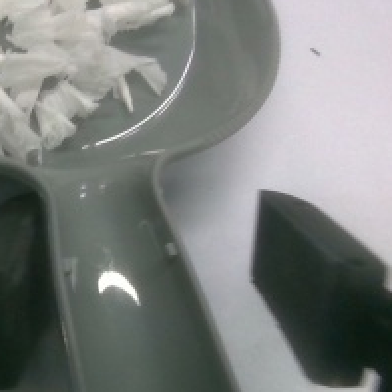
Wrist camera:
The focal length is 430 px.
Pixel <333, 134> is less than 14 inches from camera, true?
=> yes
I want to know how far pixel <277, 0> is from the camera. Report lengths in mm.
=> It's 232 millimetres away.
